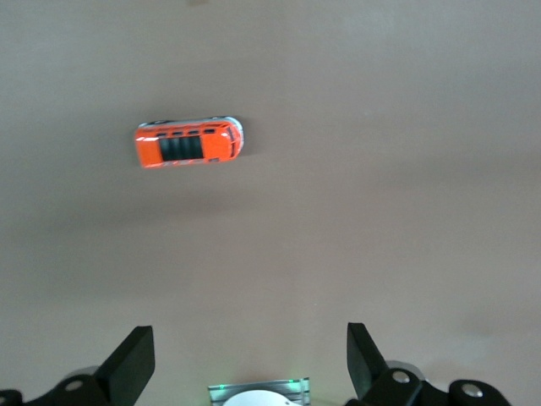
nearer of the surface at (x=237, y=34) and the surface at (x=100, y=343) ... The surface at (x=237, y=34).
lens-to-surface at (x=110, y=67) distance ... 386 mm.
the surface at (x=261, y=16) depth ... 370 mm.
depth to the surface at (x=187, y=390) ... 628 mm.
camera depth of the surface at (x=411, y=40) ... 386 mm.
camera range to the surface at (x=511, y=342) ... 608 mm.
